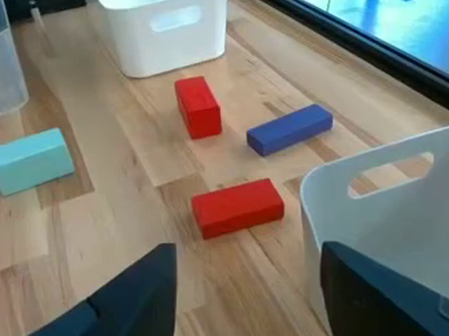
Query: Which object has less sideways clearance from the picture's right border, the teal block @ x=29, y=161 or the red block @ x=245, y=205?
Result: The red block
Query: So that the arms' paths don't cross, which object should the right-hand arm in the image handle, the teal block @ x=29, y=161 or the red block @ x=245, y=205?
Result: The red block
